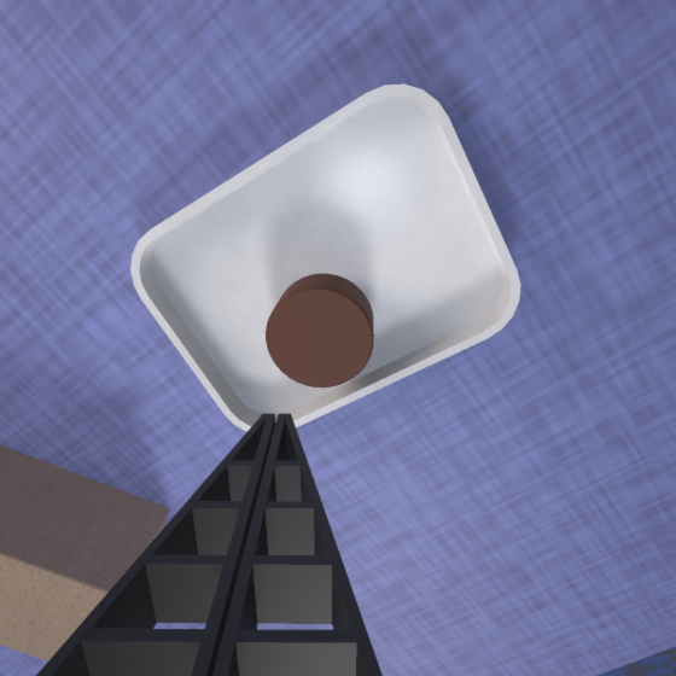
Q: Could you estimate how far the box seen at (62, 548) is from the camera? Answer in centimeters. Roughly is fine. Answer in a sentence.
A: The picture puts the box seen at (62, 548) at a depth of 28 centimeters.
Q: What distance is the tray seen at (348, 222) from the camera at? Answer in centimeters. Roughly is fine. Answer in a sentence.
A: The tray seen at (348, 222) has a depth from the camera of 25 centimeters.
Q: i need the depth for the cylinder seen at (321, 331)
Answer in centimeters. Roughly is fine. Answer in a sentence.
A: In this image, the depth of the cylinder seen at (321, 331) is roughly 24 centimeters.
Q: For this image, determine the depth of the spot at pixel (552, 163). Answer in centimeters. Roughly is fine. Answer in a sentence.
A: Seen from the camera, the spot at pixel (552, 163) lies at a depth of 24 centimeters.
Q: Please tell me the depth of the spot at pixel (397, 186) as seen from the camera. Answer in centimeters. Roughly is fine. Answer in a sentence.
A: From the lens, the spot at pixel (397, 186) is about 24 centimeters away.
